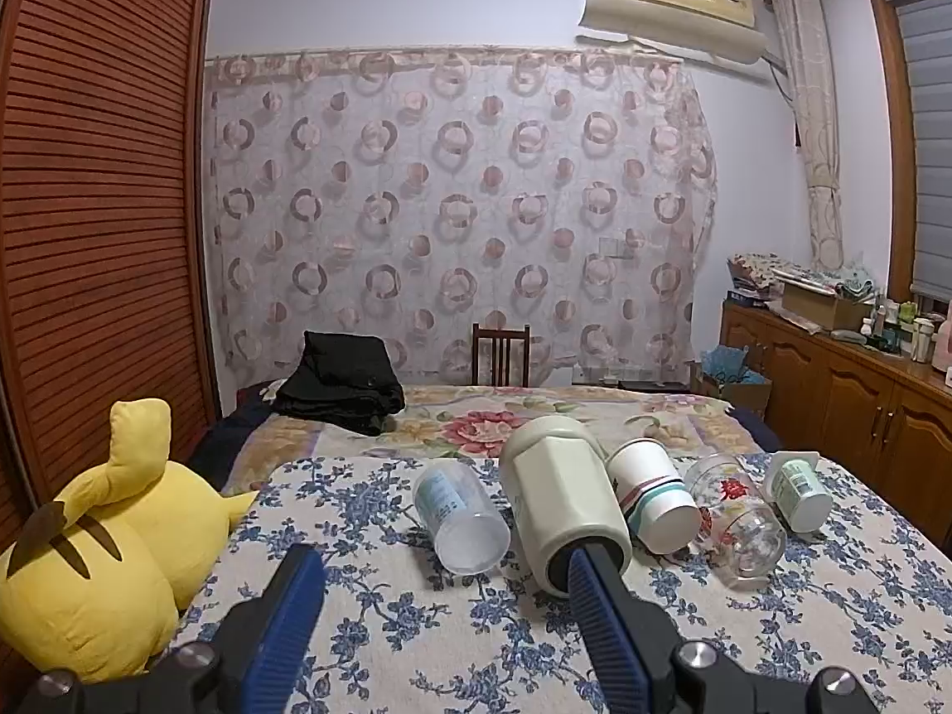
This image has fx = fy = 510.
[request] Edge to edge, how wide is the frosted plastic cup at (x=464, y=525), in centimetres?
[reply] roughly 5.1 cm
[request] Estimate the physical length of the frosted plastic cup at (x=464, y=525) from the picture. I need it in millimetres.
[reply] It measures roughly 97 mm.
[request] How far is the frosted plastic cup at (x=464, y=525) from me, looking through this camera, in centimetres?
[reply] Approximately 35.2 cm.
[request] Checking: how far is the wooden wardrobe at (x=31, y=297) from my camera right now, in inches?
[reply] The camera is 22.7 in from the wooden wardrobe at (x=31, y=297).
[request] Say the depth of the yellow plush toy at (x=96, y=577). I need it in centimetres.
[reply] Estimated at 46.6 cm.
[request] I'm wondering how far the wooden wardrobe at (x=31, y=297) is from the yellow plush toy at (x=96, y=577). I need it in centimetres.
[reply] Best guess: 46.1 cm.
